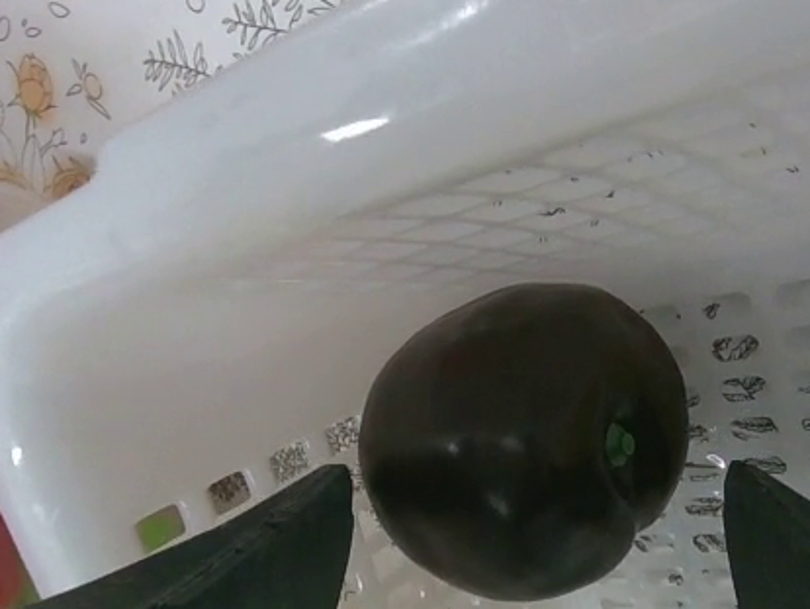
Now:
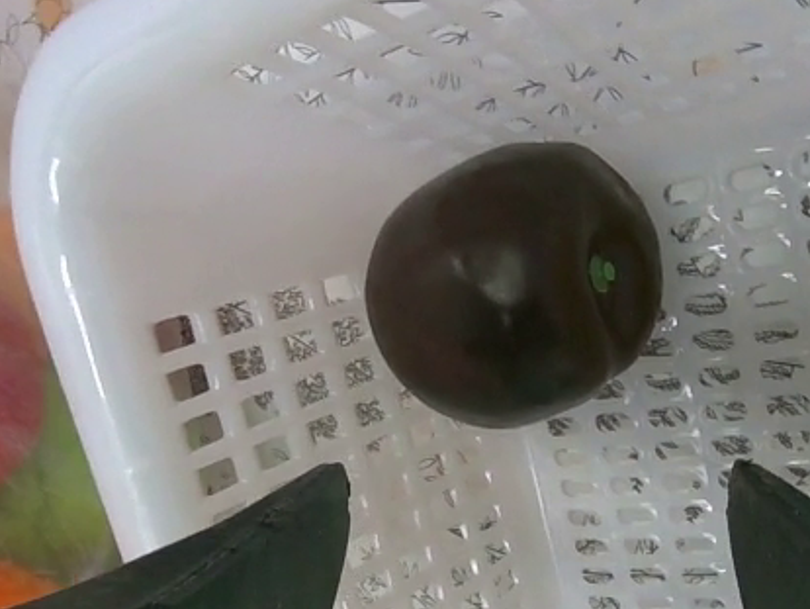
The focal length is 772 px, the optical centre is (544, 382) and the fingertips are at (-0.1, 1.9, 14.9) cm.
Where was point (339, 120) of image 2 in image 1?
[323, 289]
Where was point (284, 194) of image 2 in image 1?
[272, 357]
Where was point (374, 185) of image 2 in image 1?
[374, 327]
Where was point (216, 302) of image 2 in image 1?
[205, 482]
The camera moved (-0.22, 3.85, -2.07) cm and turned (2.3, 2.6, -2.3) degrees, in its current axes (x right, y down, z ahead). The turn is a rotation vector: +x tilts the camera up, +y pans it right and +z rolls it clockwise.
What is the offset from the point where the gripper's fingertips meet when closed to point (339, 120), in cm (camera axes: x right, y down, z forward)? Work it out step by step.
In image 1: (323, 289)
Lens distortion: small
With the camera's turn undone = (323, 289) rotated by (-2.3, -2.6, 2.3) degrees = (289, 310)
Parallax in y = 310 - 120 = 190 px
Pixels from centre = 310 - 382 = -72 px
Depth = (focal length * move down - pixels from centre * move ahead) / parallax = (772 * 3.85 - (-72) * (-2.07)) / 190 = (2972.2 - 149.04) / 190 = 2823.16 / 190 = 14.9 cm
Right of the camera = (x - centre x) * depth / focal length = (339 - 544) * 14.9 / 772 = -4.0 cm
Down from the camera = (y - centre y) * depth / focal length = (120 - 382) * 14.9 / 772 = -5.1 cm
From the fingertips = (right, down, depth) - fingertips = (-4.0, -5.1, 14.9) - (-0.1, 1.9, 14.9) = (-3.9, -7.0, 0.0) cm
Between the fingers? no
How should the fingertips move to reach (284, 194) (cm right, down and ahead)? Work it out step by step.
In image 1: (272, 357)
Lens distortion: small
With the camera's turn undone = (272, 357) rotated by (-2.3, -2.6, 2.3) degrees = (233, 376)
Parallax in y = 376 - 194 = 182 px
Pixels from centre = 376 - 382 = -6 px
Depth = (focal length * move down - pixels from centre * move ahead) / parallax = (772 * 3.85 - (-6) * (-2.07)) / 182 = (2972.2 - 12.42) / 182 = 2959.78 / 182 = 16.3 cm
Right of the camera = (x - centre x) * depth / focal length = (284 - 544) * 16.3 / 772 = -5.5 cm
Down from the camera = (y - centre y) * depth / focal length = (194 - 382) * 16.3 / 772 = -4.0 cm
From the fingertips = (right, down, depth) - fingertips = (-5.5, -4.0, 16.3) - (-0.1, 1.9, 14.9) = (-5.4, -5.9, 1.4) cm
Between the fingers? no
